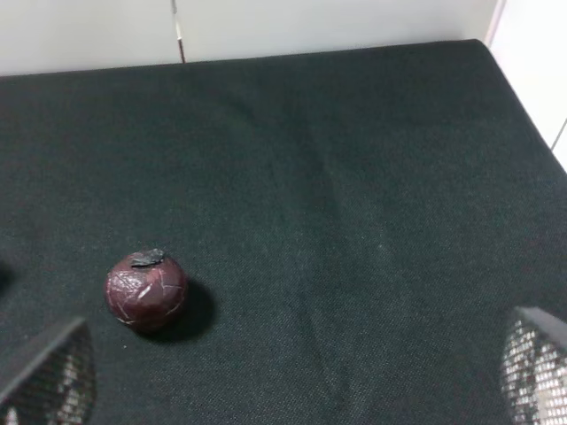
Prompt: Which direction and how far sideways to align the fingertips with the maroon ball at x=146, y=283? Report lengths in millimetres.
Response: Left: 99 mm.

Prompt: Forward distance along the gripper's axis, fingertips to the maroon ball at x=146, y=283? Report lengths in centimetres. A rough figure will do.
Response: ~23 cm.

